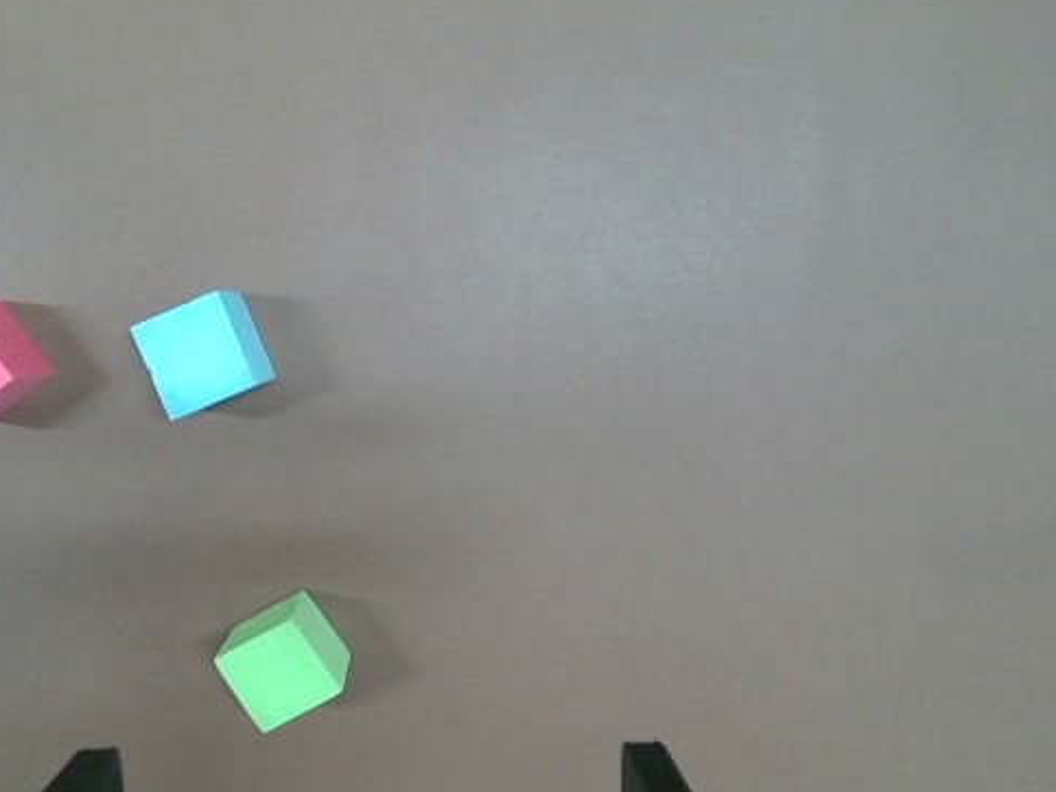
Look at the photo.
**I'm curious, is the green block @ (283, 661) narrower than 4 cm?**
No

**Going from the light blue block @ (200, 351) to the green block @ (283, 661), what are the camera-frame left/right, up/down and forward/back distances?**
4.4 cm to the right / 19.2 cm down / 3.0 cm forward

